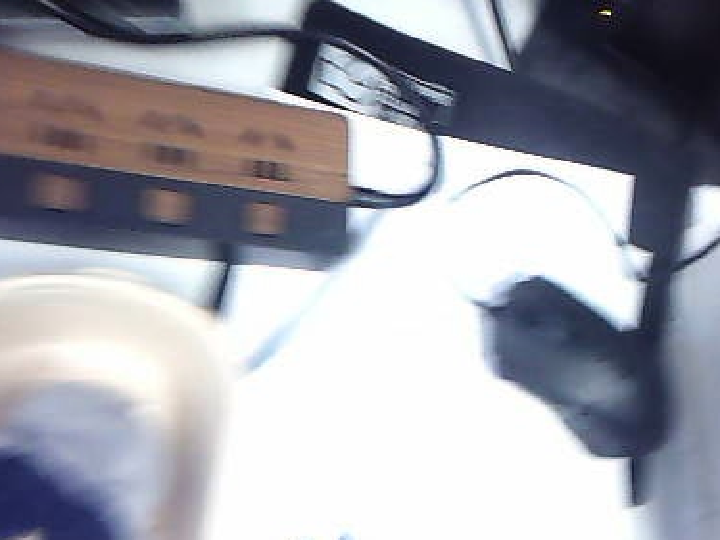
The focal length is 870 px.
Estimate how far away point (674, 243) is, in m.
0.503
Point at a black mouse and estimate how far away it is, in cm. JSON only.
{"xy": [555, 346], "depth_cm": 43.3}
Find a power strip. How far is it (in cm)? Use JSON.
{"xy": [10, 145], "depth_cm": 35.1}
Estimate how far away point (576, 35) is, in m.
0.516
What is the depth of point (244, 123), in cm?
39.5
